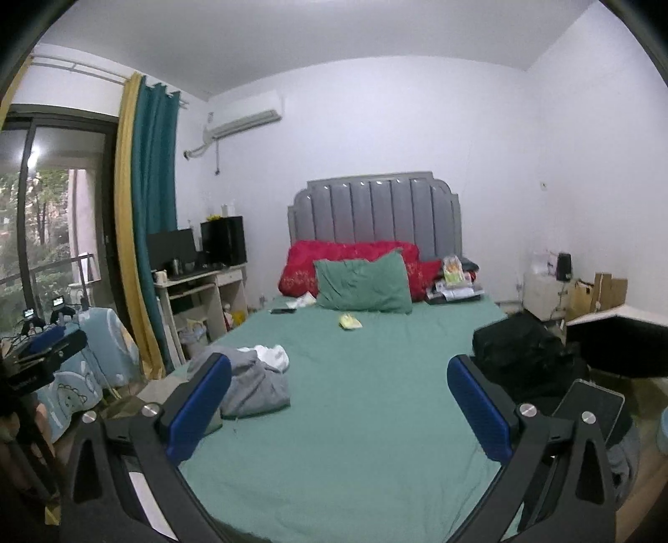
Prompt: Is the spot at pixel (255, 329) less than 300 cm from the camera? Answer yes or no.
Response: yes

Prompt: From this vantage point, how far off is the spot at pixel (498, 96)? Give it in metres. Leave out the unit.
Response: 1.546

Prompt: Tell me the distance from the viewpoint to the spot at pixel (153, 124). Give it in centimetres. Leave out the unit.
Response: 148.5

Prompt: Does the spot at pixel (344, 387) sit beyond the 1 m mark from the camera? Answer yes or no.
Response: no

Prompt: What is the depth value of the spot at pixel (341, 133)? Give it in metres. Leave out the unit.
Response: 1.937

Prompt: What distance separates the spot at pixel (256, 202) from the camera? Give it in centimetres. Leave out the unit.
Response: 222.0

